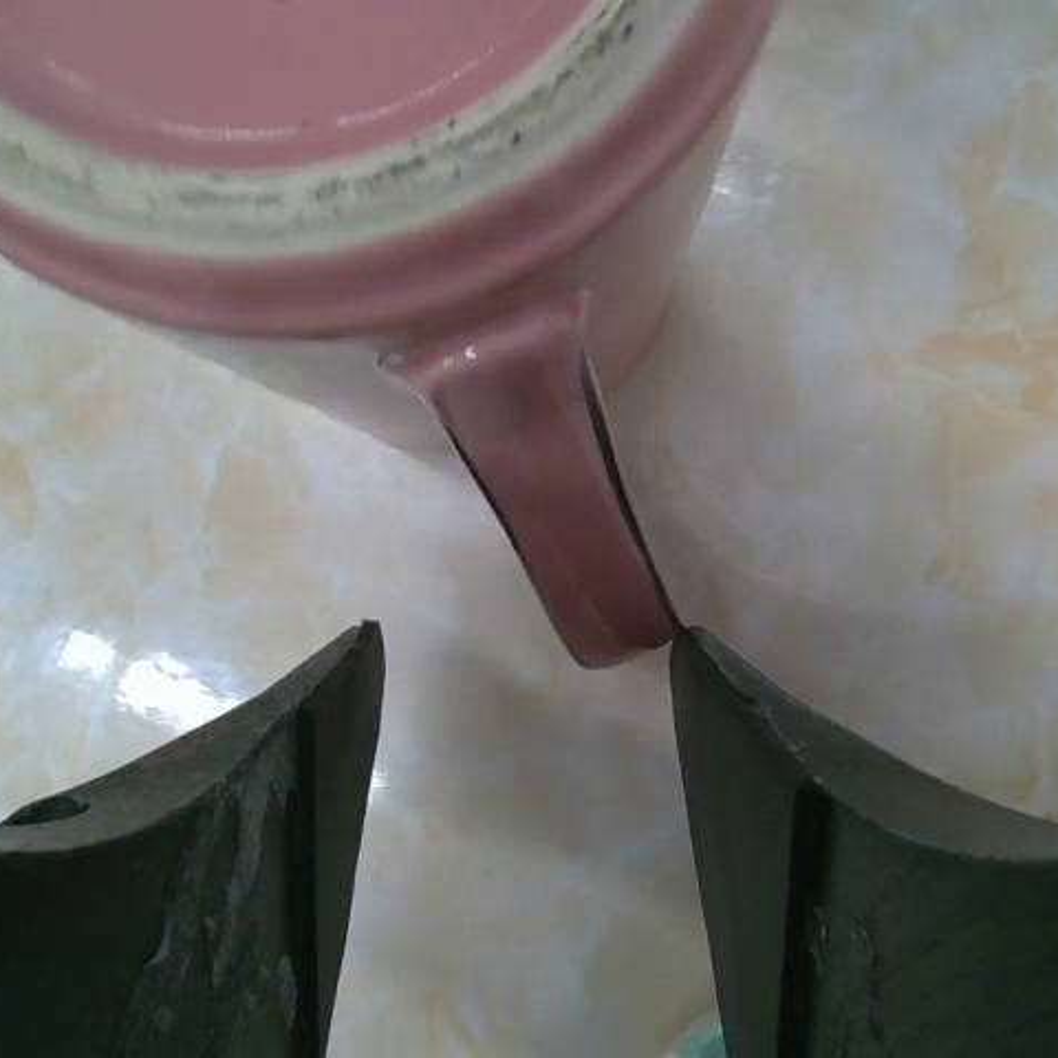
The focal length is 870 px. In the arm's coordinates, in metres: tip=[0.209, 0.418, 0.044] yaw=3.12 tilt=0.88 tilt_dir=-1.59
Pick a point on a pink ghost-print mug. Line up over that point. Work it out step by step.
Pink ghost-print mug: at (389, 208)
Going straight down, the gripper lands at: (529, 634)
Gap right in the picture: about -0.009 m
Gap up in the picture: about 0.045 m
Picture right, in the arm's axes = (cos(yaw), sin(yaw)) = (cos(3.12), sin(3.12)) = (-1.000, 0.022)
Picture up, in the arm's axes = (-sin(yaw), cos(yaw)) = (-0.022, -1.000)
Move = gap right * picture right + gap up * picture up = -0.009 * (-1.000, 0.022) + 0.045 * (-0.022, -1.000) = (0.008, -0.045) m
New position = tip + move = (0.209, 0.418) + (0.008, -0.045) = (0.217, 0.373) m
Distance to move = sqrt(0.008^2 + (-0.045)^2) = 0.046 m
Lined up before the move (within 0.02 m)? 0.046 >= 0.02, so no
